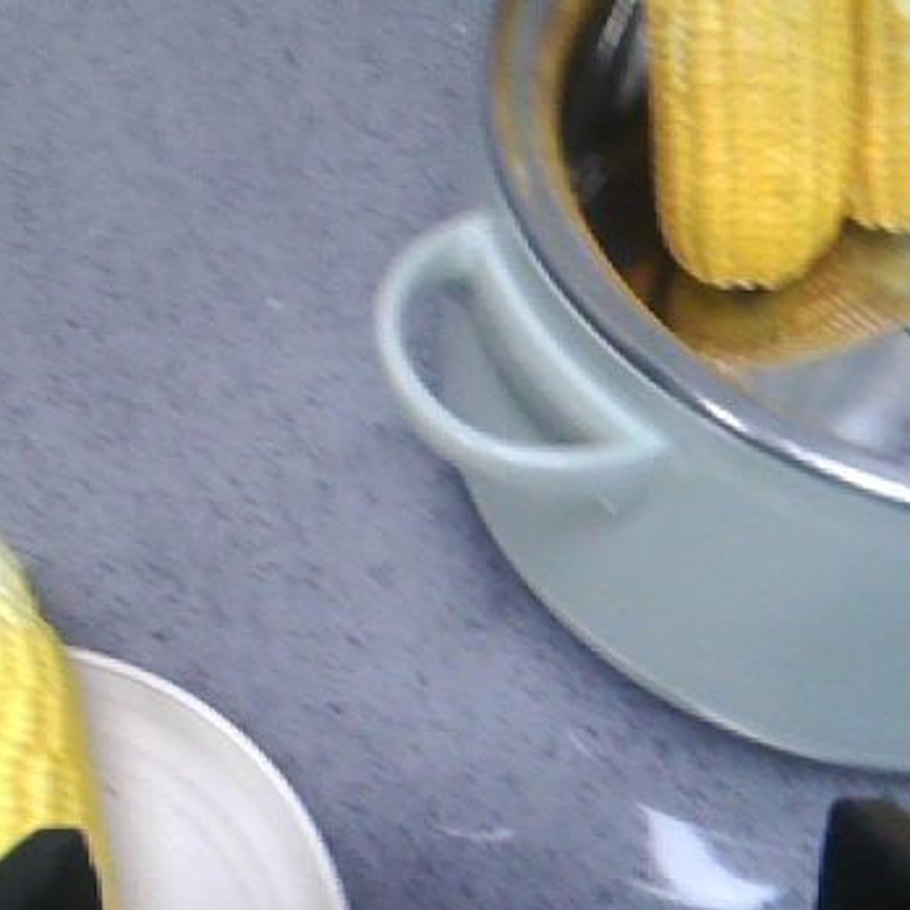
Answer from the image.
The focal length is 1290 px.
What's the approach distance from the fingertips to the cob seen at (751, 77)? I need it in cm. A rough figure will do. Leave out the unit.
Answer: 23
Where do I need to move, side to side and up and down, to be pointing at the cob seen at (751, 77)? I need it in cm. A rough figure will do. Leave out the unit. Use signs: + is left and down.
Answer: -7, -7
